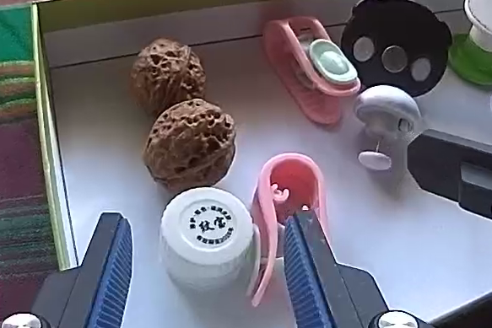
[request] Suppose each object is pasted where the other one was. Is the pink clip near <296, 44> now to the left or right of the white bottle cap near <207, 234>?
[reply] Left
[request] Would it be false to say the white bottle cap near <207, 234> is to the left of the pink clip from the camera's view?
[reply] No
